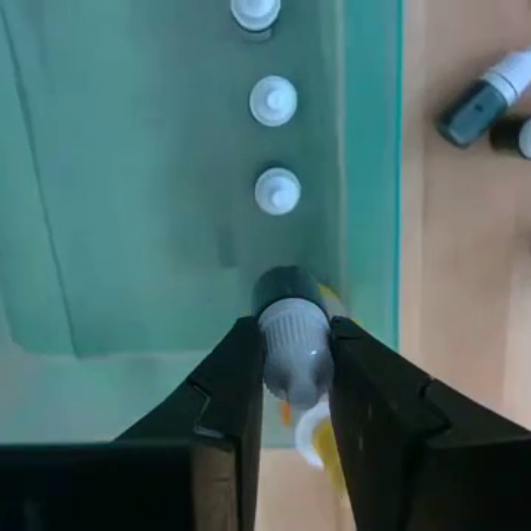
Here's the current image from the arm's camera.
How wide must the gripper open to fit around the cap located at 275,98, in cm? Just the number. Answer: 1.7
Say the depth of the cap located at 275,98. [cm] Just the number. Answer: 16.8
